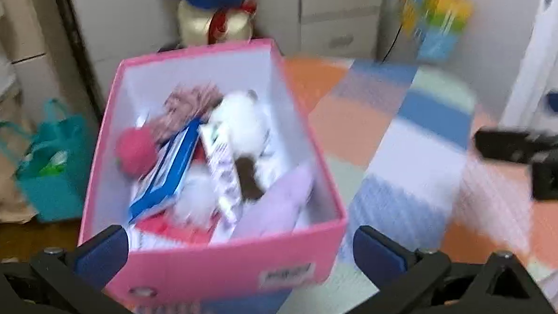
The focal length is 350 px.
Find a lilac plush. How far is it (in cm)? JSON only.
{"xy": [273, 214], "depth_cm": 29.7}
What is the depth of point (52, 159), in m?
1.003
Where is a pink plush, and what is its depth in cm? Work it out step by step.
Position in the image: (134, 148)
Opposite edges: (130, 128), (143, 176)
Apparent size = sqrt((143 - 130)^2 + (176 - 128)^2) = 50 px
True size ≈ 5.7 cm
Distance from the camera = focal length * true size / apparent size = 350 * 5.7 / 50 = 39.9 cm
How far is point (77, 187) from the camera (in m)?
0.934
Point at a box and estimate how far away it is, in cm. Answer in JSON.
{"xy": [245, 267], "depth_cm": 26.5}
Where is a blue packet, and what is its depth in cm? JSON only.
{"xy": [161, 186], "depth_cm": 34.8}
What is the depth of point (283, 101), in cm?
41.3
